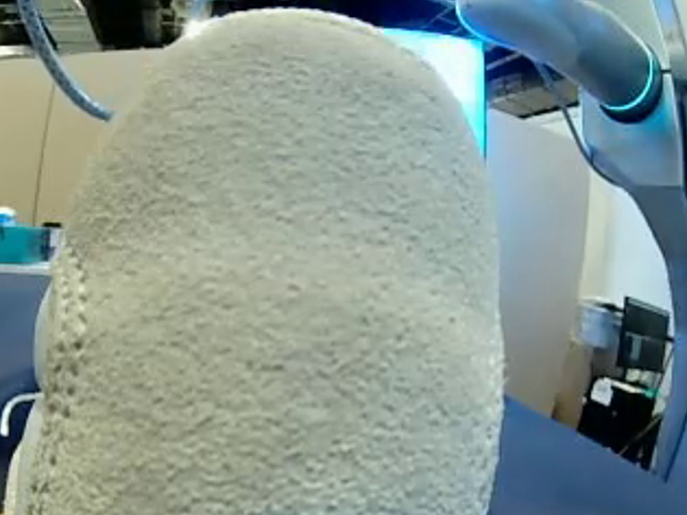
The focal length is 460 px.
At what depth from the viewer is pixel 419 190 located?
0.059 meters

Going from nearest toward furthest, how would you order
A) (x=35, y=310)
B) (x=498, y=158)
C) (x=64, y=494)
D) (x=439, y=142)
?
1. (x=64, y=494)
2. (x=439, y=142)
3. (x=35, y=310)
4. (x=498, y=158)

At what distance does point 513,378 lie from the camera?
8.592 ft

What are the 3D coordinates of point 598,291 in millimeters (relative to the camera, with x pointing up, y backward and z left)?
(-126, -2684, -1690)

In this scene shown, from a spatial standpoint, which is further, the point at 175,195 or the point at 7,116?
the point at 7,116

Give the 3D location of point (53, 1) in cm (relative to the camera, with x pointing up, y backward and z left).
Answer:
(306.8, -383.7, 284.9)

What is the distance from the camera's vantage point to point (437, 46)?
5.565 feet

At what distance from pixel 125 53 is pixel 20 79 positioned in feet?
2.050

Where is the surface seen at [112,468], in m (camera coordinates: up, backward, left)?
(-0.022, -0.041, 0.024)

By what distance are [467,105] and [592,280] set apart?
169.2cm

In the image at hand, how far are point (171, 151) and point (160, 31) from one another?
18.565ft

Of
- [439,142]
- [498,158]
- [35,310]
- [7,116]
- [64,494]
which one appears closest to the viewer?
[64,494]

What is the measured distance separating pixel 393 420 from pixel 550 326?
2.981 m

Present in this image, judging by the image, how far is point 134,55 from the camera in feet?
7.037

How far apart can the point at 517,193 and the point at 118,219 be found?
2.799 metres

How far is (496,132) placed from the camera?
2559 millimetres

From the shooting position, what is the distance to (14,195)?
1.999 m

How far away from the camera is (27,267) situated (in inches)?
56.40

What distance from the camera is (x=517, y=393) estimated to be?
8.650 feet

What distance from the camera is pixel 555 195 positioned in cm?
267.9

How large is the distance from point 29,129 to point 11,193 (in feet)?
1.214

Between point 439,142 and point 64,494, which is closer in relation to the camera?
point 64,494
